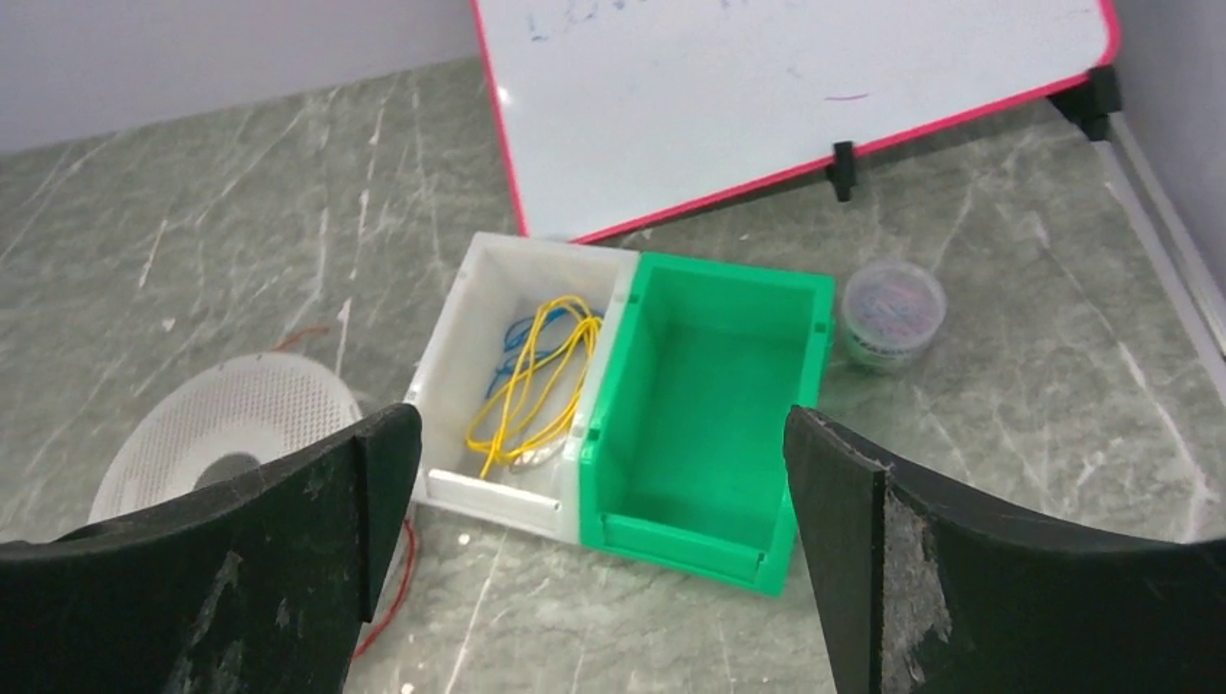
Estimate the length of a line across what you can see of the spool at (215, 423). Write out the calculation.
Actual span ≈ 17.0 cm
Edges: (111, 463), (337, 377)
Span in pixels = sqrt((337 - 111)^2 + (463 - 377)^2) = 242 px
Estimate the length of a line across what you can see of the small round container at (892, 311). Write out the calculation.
Actual span ≈ 7.0 cm
Edges: (863, 365), (913, 264)
Span in pixels = sqrt((913 - 863)^2 + (365 - 264)^2) = 113 px
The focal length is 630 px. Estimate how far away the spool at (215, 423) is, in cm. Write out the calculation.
Depth = focal length * actual span / span in pixels = 630 * 17.0 / 242 = 44.3 cm
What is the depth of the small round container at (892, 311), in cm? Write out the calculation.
Depth = focal length * actual span / span in pixels = 630 * 7.0 / 113 = 39.0 cm
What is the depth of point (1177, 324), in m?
0.399
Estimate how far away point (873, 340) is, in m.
0.384
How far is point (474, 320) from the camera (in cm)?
43.4
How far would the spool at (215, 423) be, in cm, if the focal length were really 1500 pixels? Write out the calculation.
Depth = focal length * actual span / span in pixels = 1500 * 17.0 / 242 = 105.4 cm
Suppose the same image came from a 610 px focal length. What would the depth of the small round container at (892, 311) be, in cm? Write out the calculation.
Depth = focal length * actual span / span in pixels = 610 * 7.0 / 113 = 37.8 cm
